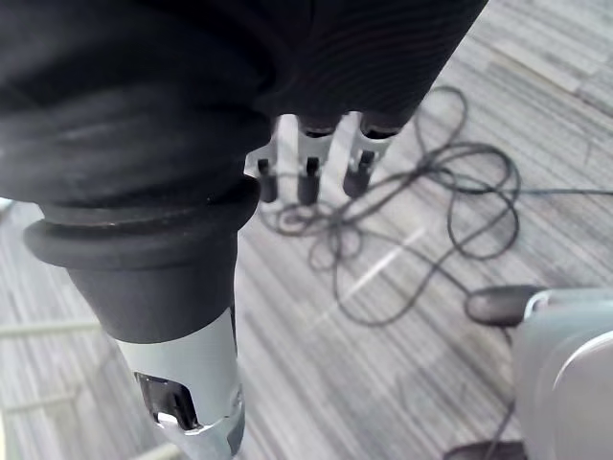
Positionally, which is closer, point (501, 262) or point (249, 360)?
point (501, 262)

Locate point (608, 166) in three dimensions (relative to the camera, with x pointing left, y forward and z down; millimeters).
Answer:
(-533, 483, -129)

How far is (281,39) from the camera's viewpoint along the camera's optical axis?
0.046 m

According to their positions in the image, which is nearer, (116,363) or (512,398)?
(512,398)

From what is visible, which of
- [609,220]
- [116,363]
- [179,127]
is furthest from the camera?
[116,363]

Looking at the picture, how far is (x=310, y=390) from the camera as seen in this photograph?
636 mm

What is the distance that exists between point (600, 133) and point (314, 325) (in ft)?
2.120

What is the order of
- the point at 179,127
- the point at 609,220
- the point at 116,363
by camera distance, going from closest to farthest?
the point at 179,127, the point at 609,220, the point at 116,363

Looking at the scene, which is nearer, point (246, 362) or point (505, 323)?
point (505, 323)

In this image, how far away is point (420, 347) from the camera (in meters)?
0.559

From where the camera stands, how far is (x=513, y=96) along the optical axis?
0.561 metres

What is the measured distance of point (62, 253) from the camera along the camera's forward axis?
4.9 cm

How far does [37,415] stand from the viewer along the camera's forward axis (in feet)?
3.696

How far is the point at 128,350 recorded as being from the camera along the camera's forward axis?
2.55 inches

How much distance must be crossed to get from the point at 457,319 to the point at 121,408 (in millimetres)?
1000

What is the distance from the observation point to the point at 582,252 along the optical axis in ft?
1.575

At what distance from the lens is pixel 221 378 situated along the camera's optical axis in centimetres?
7.4

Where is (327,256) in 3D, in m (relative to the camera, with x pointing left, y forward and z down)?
(-0.067, 0.674, 0.035)

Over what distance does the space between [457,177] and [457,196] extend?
40 mm

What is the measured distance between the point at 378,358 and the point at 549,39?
0.715 meters

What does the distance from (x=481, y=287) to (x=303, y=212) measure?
0.409 m

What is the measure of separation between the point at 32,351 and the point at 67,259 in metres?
1.664

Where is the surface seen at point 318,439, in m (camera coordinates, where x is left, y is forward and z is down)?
(-0.042, 0.610, 0.419)
